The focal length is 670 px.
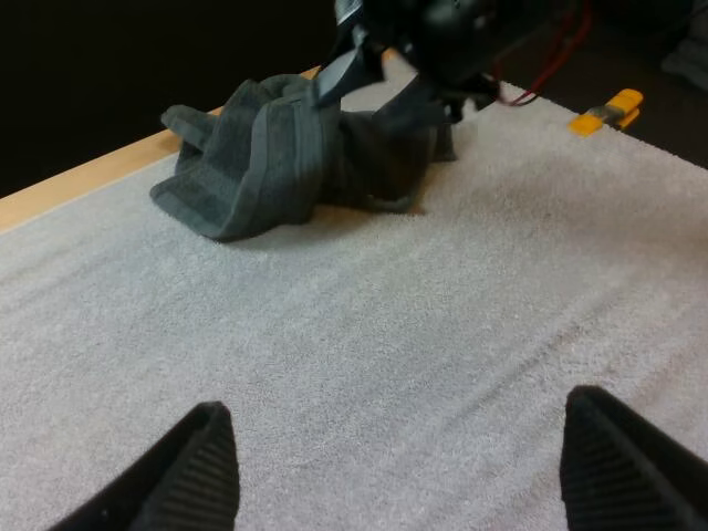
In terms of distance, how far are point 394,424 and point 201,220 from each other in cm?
28.5

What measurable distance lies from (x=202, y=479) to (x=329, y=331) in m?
0.447

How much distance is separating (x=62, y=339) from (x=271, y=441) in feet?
0.662

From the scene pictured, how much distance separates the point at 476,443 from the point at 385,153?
320 millimetres

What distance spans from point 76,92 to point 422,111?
510 millimetres

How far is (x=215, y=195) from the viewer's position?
0.667 metres

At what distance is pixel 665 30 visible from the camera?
1338 mm

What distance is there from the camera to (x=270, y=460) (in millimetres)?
457

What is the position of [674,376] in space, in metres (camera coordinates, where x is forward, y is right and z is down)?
(0.501, 0.226, 0.073)

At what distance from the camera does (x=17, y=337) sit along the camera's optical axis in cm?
54.3

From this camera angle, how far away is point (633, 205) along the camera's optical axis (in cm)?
64.7

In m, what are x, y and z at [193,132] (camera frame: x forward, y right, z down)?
(0.691, -0.179, -0.149)

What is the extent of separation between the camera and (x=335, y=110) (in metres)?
0.648

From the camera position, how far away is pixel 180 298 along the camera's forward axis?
0.571m

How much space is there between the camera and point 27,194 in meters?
0.684

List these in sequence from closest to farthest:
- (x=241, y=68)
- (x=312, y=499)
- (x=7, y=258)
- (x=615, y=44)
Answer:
1. (x=312, y=499)
2. (x=7, y=258)
3. (x=241, y=68)
4. (x=615, y=44)

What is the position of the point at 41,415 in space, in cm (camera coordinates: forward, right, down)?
(48.8, -23.5, 9.9)

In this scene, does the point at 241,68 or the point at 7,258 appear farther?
the point at 241,68

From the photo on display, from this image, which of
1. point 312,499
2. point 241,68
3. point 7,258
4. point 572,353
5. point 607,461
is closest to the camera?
point 607,461

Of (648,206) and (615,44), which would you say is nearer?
(648,206)

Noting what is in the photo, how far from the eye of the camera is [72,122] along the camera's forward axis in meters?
0.815

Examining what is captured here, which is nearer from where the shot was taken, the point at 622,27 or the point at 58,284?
the point at 58,284

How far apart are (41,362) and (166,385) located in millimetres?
104
